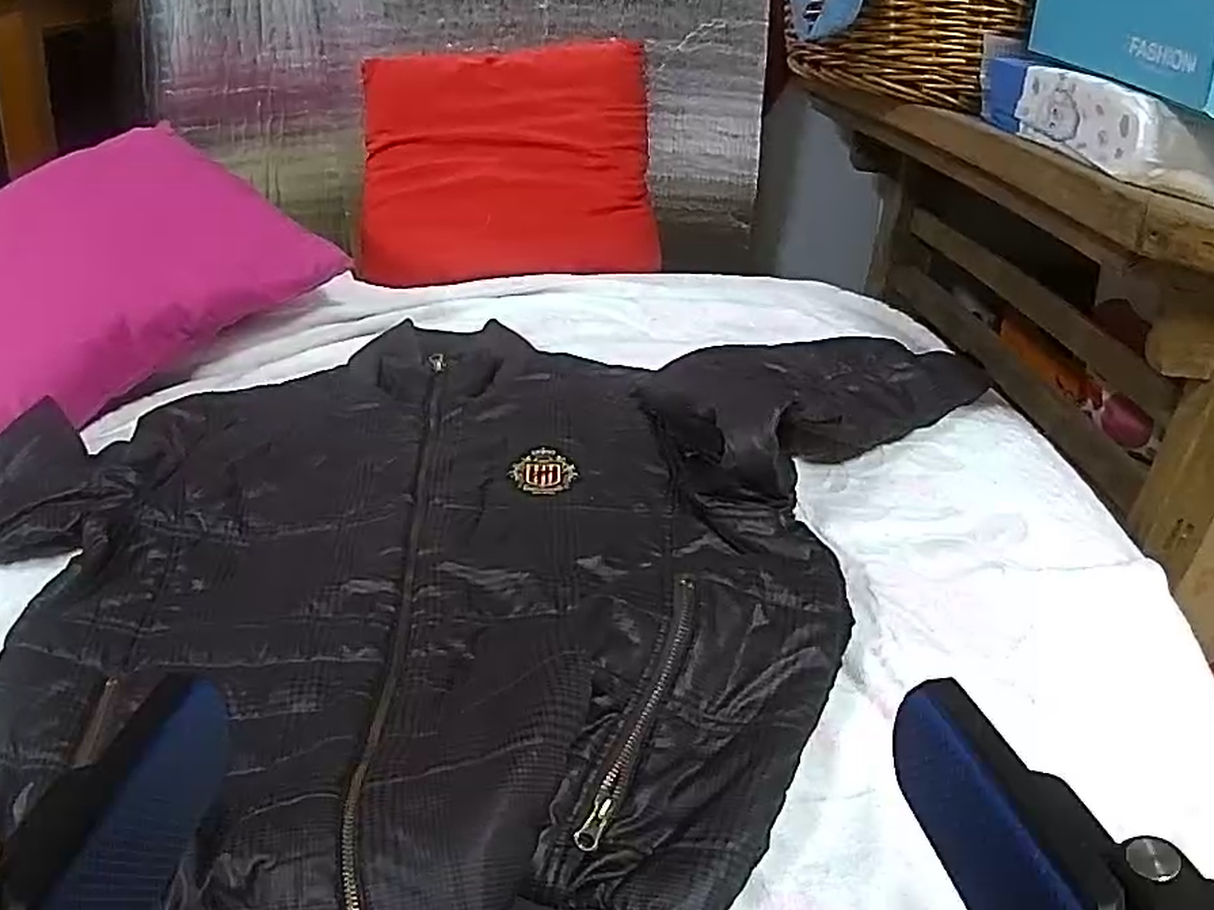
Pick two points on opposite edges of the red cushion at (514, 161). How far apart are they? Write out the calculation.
Real size: about 39.5 cm
Edges: (364, 171), (648, 154)
Size in the image = sqrt((648 - 364)^2 + (171 - 154)^2) = 285 px
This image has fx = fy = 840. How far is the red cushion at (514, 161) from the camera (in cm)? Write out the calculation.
Depth = focal length * real size / size in the image = 840 * 39.5 / 285 = 116.4 cm
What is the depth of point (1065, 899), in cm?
6.6
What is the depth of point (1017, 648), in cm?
46.2
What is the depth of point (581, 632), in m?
0.435
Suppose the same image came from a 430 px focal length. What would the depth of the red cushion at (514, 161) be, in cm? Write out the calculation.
Depth = focal length * real size / size in the image = 430 * 39.5 / 285 = 59.6 cm
